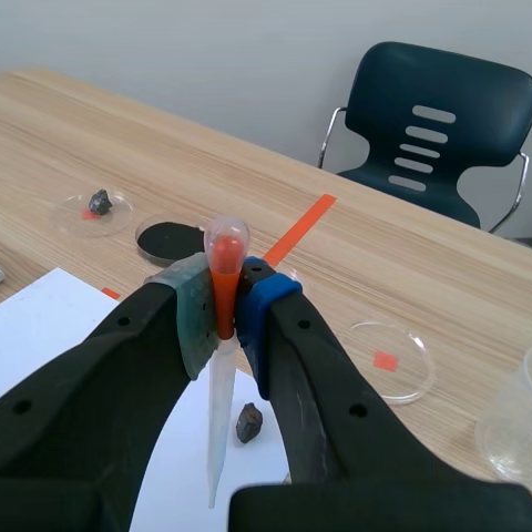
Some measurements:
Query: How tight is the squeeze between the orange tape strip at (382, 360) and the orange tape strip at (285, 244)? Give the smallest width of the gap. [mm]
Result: 150 millimetres
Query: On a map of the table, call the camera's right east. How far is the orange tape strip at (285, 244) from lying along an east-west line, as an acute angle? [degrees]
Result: 60 deg
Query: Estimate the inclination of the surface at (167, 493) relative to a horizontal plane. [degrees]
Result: 0 deg
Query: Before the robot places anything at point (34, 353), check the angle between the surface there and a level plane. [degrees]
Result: 0 deg
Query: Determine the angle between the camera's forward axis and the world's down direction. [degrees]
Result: 49 deg
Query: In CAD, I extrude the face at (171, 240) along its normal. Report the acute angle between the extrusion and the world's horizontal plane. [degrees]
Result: 89 deg
